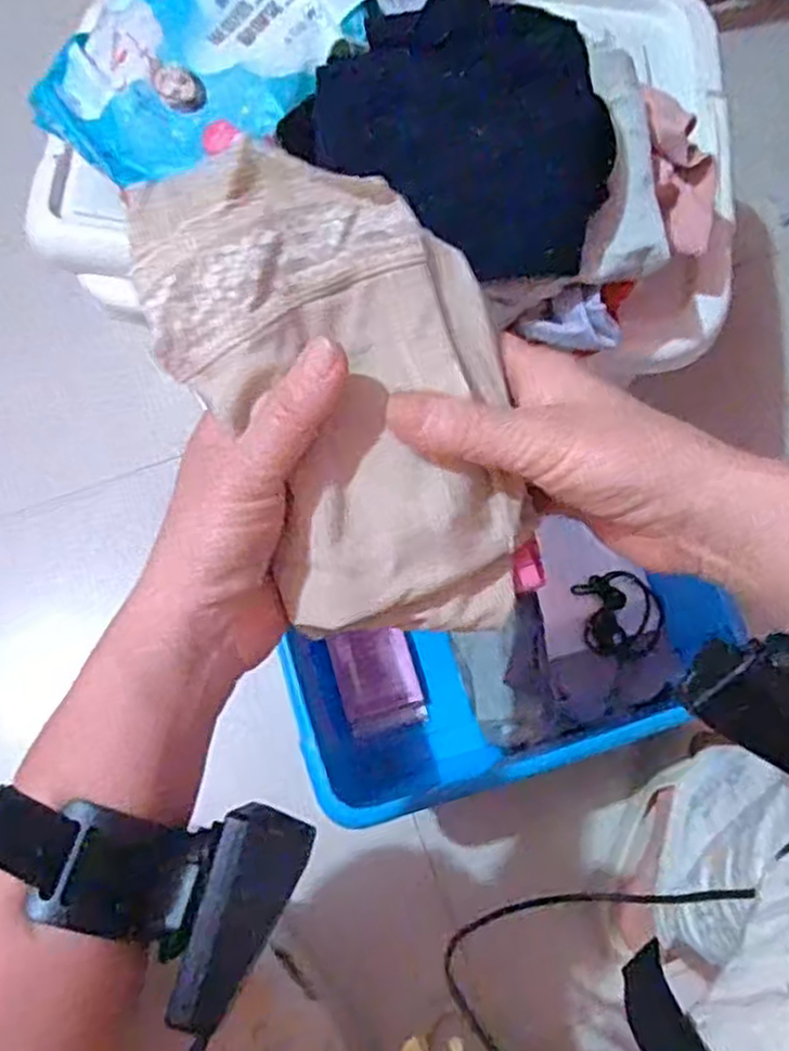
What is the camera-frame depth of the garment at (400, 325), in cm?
30.2
